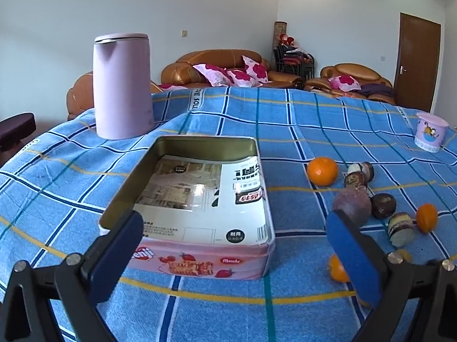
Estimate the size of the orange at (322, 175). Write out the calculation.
Real span ≈ 4.1 cm
Opposite edges: (322, 156), (322, 186)
Span in the image = 186 - 156 = 30 px
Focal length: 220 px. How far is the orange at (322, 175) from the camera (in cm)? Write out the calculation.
Depth = focal length × real span / span in the image = 220 × 4.1 / 30 = 30.1 cm
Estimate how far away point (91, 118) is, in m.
0.456
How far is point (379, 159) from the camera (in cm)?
36.3
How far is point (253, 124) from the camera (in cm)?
49.0
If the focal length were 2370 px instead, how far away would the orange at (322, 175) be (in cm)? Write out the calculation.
Depth = focal length × real span / span in the image = 2370 × 4.1 / 30 = 323.9 cm
